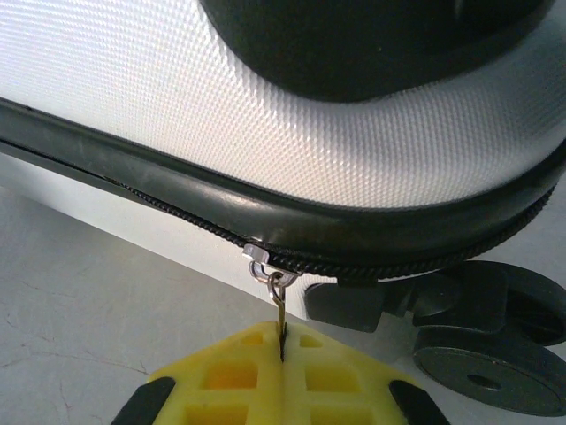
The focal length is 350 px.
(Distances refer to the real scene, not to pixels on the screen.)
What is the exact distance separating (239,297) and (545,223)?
0.635 feet

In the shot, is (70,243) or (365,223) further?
(70,243)

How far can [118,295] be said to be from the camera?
8.18 inches

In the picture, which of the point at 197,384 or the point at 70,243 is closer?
the point at 197,384

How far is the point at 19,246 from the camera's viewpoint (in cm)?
23.5

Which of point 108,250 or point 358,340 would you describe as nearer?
point 358,340

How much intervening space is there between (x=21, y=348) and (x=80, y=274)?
0.049 metres

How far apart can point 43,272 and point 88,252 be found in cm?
2.9

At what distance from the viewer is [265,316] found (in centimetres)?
19.3

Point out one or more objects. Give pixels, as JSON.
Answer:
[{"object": "wheel", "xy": [486, 376]}]

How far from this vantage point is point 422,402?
5.7 centimetres

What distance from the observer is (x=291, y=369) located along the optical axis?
67 millimetres

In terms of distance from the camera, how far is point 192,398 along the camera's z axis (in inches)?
2.27

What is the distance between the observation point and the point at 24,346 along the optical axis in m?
0.193

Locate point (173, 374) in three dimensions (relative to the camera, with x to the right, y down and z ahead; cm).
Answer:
(-2.0, 3.0, 6.5)

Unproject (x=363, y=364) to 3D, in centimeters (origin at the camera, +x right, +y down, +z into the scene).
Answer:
(1.7, 3.0, 6.9)

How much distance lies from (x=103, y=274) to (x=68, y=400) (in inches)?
2.78

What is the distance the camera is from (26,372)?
0.607ft
